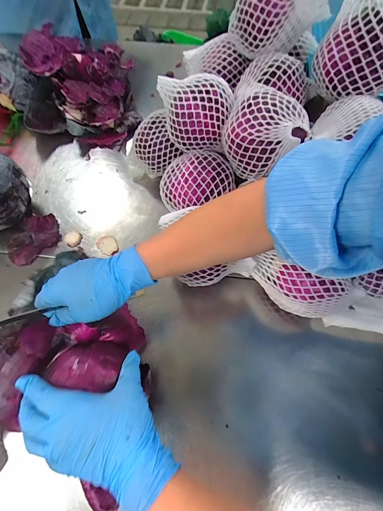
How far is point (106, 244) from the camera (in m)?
0.523
